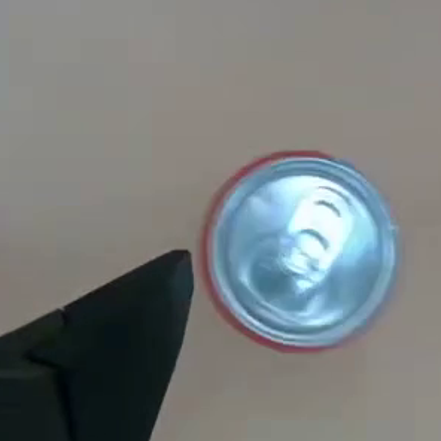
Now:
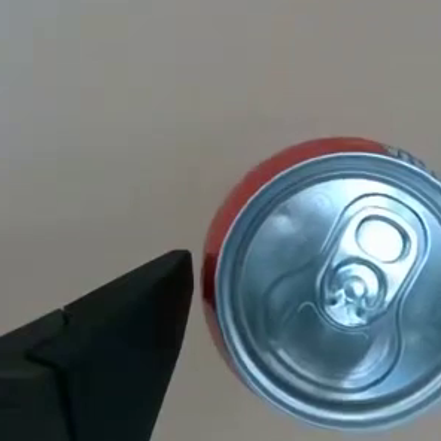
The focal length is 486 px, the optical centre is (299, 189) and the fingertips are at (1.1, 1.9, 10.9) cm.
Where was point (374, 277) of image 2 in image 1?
[321, 244]
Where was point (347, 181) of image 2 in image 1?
[302, 177]
